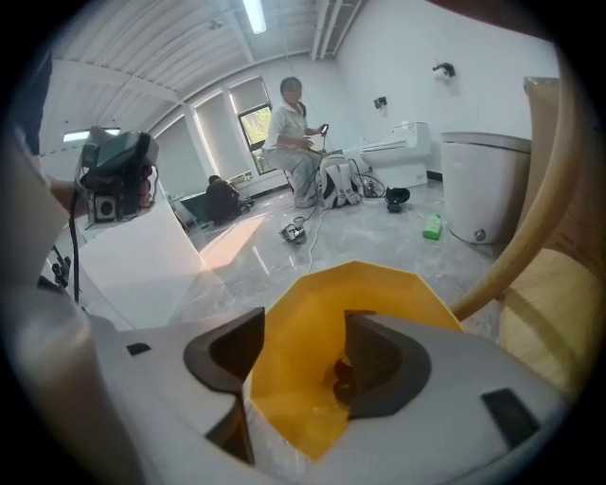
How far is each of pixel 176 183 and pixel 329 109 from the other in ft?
12.300

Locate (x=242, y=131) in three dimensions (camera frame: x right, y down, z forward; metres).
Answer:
(-1.254, -2.259, 2.422)

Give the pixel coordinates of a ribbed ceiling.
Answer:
[142,56]

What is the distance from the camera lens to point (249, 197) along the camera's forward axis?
2.961 m

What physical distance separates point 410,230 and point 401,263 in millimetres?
263

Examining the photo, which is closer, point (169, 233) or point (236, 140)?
point (169, 233)

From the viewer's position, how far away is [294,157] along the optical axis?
1214mm

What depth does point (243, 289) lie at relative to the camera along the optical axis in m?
0.659

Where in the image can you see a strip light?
(253, 15)

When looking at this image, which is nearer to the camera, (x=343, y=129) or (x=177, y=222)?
(x=177, y=222)

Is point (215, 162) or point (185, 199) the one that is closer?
point (185, 199)

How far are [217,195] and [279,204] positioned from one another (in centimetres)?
91.6

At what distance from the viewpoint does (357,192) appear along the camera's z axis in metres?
1.130

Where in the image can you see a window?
[247, 122]

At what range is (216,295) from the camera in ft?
2.197

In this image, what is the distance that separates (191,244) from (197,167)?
2.755 metres

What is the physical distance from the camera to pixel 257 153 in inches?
107.80

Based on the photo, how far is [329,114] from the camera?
2195 millimetres

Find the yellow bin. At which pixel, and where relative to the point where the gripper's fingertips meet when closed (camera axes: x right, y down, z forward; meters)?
(303, 284), offset (0.007, 0.024, 0.136)

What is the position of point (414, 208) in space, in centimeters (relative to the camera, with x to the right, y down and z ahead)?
(74.5, -21.0, 81.4)

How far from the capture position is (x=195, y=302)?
2.137 ft
